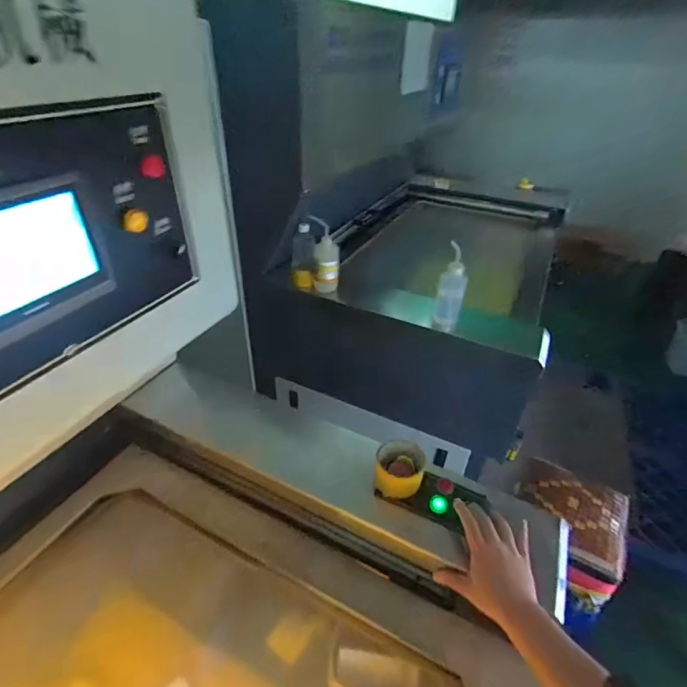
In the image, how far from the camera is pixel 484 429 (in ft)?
4.45

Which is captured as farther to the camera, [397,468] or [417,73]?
[417,73]

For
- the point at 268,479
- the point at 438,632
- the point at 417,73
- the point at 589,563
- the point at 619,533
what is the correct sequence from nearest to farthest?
the point at 438,632, the point at 268,479, the point at 589,563, the point at 619,533, the point at 417,73

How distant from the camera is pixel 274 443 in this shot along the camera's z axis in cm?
157.0

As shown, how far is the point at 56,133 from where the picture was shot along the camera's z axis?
40.9 centimetres

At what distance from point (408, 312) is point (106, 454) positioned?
66.98 inches

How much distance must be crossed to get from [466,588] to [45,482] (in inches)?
30.46

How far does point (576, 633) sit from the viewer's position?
1.32m

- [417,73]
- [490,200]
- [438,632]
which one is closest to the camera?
[438,632]

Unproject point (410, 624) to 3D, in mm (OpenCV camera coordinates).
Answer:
(108, 455, 665)

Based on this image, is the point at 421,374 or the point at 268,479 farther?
the point at 421,374

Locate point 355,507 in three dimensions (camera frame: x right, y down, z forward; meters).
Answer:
(0.041, 0.585, 1.470)

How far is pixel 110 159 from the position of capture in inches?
18.41

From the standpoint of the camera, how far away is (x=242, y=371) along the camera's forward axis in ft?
5.03

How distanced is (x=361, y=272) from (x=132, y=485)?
1.70m

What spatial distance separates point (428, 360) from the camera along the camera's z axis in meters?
1.42

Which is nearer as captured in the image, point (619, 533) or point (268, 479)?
point (268, 479)

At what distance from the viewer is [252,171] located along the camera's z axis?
1.12 m

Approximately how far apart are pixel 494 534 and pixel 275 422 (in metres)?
1.07

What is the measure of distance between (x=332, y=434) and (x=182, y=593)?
669mm

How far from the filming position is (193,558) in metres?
0.98

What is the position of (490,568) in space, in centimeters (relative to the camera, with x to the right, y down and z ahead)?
(20.0, 30.6, 56.0)

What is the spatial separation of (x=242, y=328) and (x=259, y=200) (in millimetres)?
476
